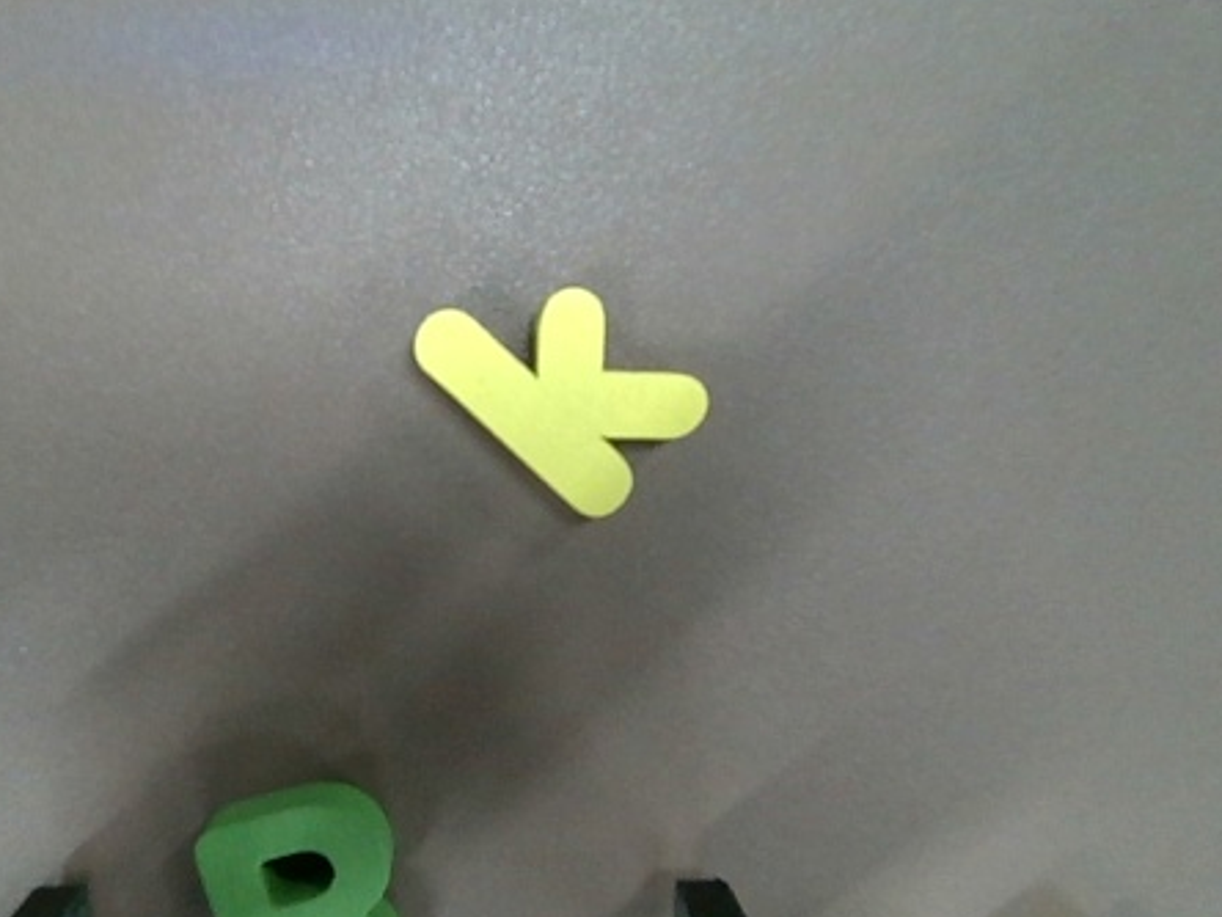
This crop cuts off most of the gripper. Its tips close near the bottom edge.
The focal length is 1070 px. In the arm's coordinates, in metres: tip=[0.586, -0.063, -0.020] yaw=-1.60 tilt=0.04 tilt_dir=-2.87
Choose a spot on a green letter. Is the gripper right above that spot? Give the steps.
Green letter: pixel (293, 860)
Going straight down, the gripper lands at: (384, 907)
Error right in the image ≈ -0.011 m
Error up in the image ≈ 0.016 m
Image right, in the arm's axes = (cos(yaw), sin(yaw)) = (cos(-1.60), sin(-1.60)) = (-0.029, -1.000)
Image up, in the arm's axes = (-sin(yaw), cos(yaw)) = (1.000, -0.029)
Move = error right * image right + error up * image up = -0.011 * (-0.029, -1.000) + 0.016 * (1.000, -0.029) = (0.016, 0.011) m
Goal = tip + move = (0.586, -0.063) + (0.016, 0.011) = (0.602, -0.052) m
Length of the move = sqrt(0.016^2 + 0.011^2) = 0.019 m
Lined up (within 0.02 m)? 0.019 < 0.02, so yes
